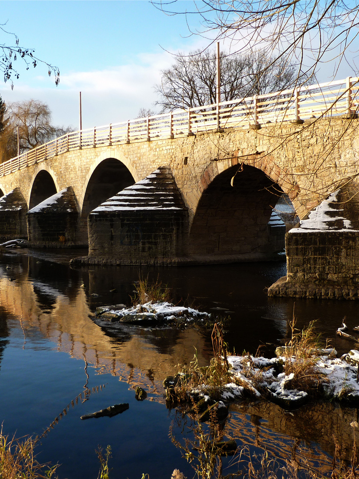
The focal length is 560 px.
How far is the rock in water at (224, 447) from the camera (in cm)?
488.3
